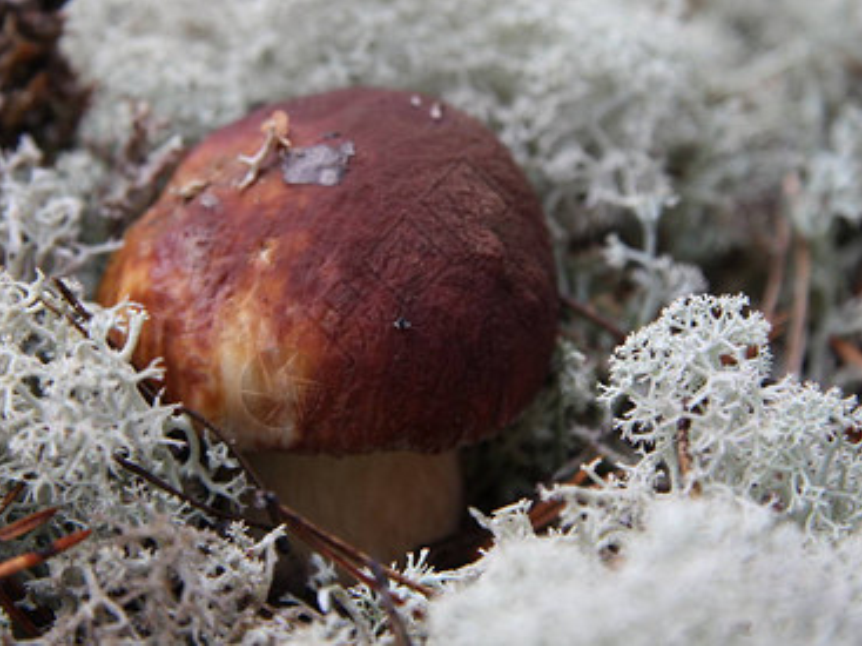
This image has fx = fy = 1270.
[INFO] the mushroom at 351,304 to the mushroom stem at 372,496 straight line (inches): 1.4
[INFO] the mushroom stem at 372,496 camera depth (inches): 7.9
[INFO] the mushroom at 351,304 depth estimate (inches): 7.1
[INFO] the point at 376,229 camera distance (inches): 7.3
